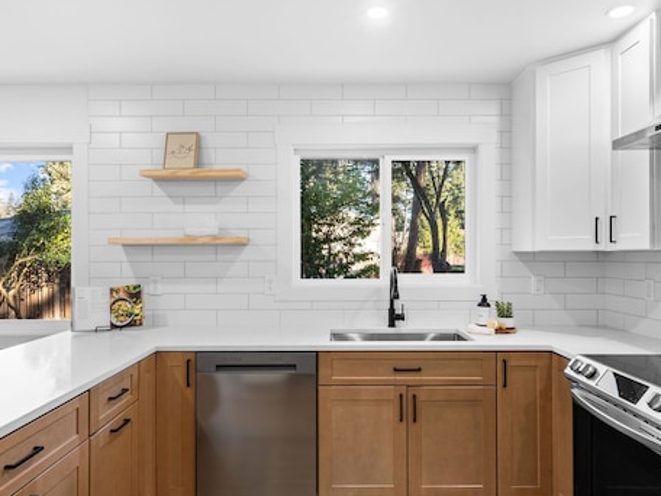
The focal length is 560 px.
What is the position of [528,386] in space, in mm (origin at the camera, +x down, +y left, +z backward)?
(679, -971, -2753)

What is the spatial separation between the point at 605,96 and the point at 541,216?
26.1 inches

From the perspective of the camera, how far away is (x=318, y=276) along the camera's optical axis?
3.52m

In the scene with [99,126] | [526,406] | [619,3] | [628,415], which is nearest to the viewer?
[628,415]

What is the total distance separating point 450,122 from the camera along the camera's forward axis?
339 centimetres

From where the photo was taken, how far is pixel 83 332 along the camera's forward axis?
3.08 metres

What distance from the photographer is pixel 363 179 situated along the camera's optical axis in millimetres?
3531

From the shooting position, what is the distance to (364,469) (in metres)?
2.77

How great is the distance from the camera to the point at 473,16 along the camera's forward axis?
247cm

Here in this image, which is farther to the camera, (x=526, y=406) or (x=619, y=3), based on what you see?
(x=526, y=406)

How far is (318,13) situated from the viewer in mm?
2414

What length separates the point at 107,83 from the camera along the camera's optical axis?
3.36 m

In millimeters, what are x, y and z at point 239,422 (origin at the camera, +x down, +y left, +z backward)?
(860, 446, -2766)

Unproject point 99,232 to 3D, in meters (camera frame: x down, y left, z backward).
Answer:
(-0.09, 1.40, -3.40)

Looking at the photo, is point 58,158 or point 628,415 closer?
point 628,415

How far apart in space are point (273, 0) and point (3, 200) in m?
2.29

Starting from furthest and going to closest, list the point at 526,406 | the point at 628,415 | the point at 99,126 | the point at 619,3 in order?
the point at 99,126 → the point at 526,406 → the point at 619,3 → the point at 628,415

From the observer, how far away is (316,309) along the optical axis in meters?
3.39

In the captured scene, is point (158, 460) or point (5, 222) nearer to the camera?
point (158, 460)

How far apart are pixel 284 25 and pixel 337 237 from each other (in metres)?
1.39

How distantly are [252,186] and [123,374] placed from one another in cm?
142

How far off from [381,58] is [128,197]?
5.60 ft

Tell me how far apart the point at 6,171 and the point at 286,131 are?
5.82 feet
